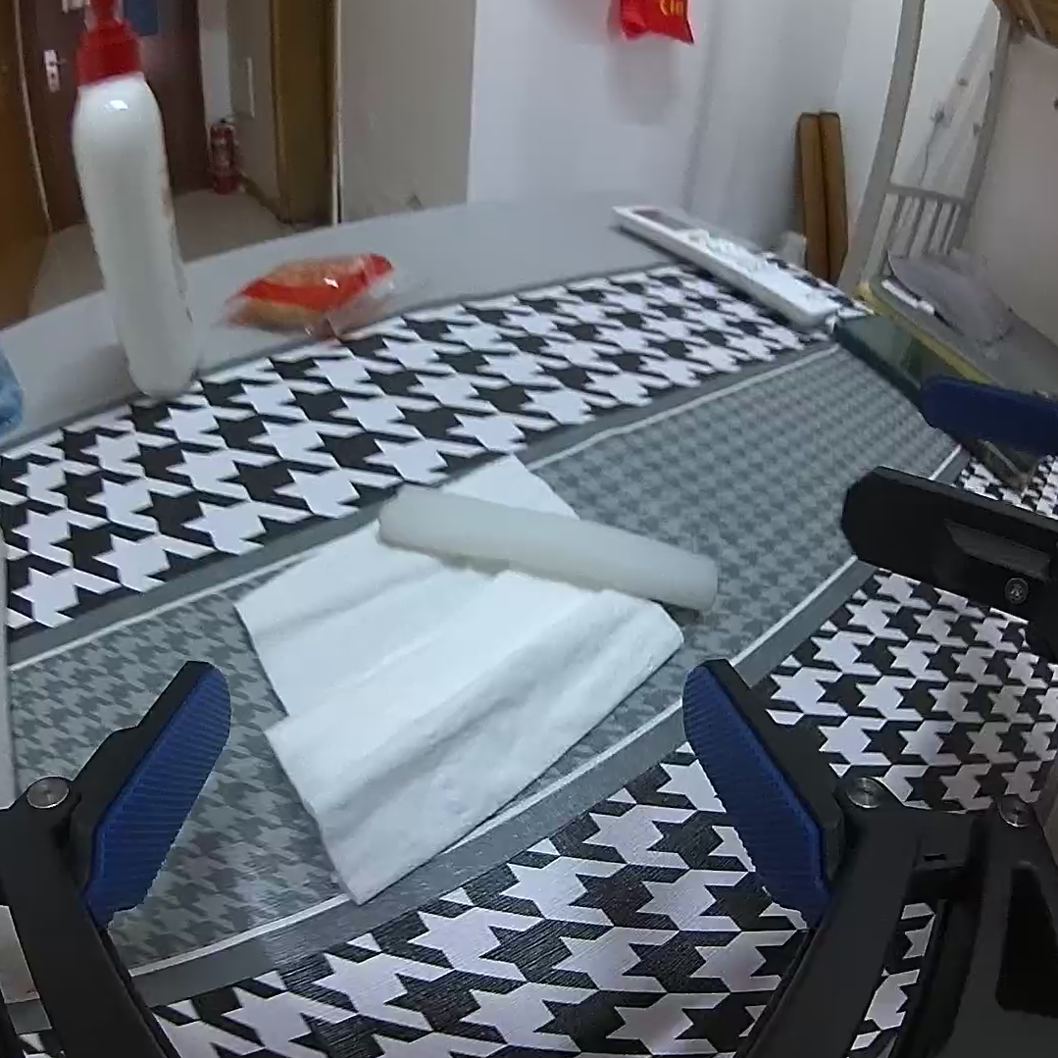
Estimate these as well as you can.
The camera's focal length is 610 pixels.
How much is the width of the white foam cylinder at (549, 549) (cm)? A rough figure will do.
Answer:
2 cm
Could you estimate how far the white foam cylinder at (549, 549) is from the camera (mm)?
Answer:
184 mm
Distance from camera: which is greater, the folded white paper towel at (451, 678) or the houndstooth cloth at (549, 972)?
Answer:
the folded white paper towel
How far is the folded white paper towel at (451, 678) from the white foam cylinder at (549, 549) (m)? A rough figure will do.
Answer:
0.06 m
